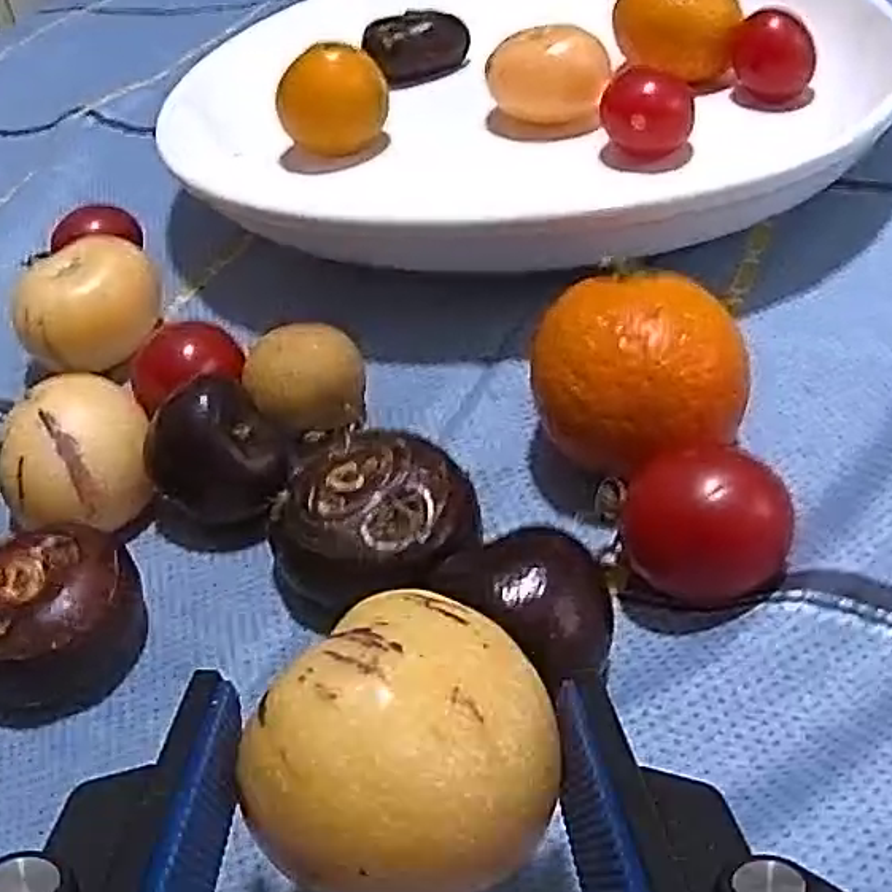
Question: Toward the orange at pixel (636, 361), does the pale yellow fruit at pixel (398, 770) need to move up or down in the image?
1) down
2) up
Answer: 2

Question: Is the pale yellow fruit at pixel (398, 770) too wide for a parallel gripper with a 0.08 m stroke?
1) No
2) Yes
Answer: 1

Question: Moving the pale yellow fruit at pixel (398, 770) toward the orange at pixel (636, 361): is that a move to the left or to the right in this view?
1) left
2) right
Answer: 2

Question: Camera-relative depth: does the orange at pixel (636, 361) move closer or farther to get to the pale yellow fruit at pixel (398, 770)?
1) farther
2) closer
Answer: 2

